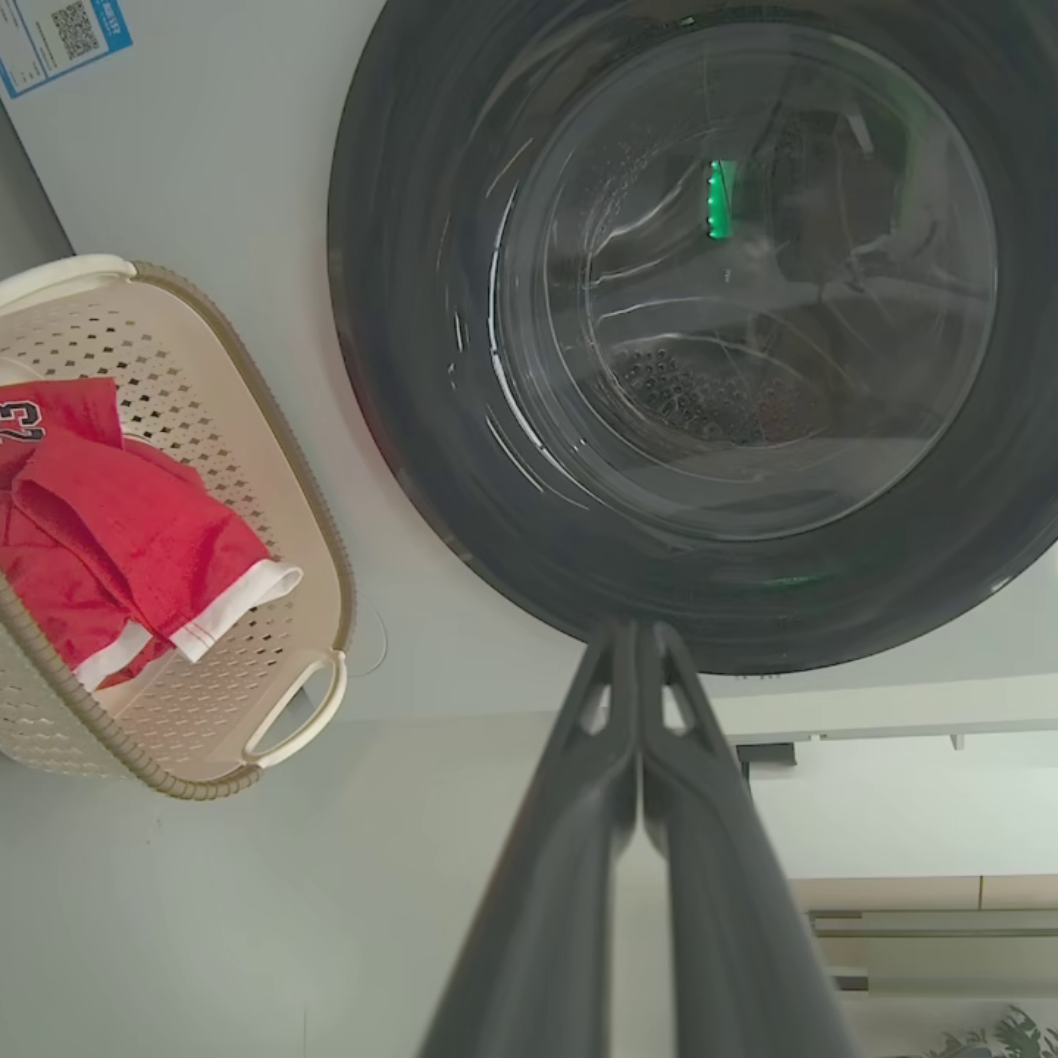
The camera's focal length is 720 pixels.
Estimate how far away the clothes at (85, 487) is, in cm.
39.5
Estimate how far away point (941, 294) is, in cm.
43.7
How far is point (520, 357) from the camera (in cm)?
47.1
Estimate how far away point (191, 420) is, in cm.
45.9
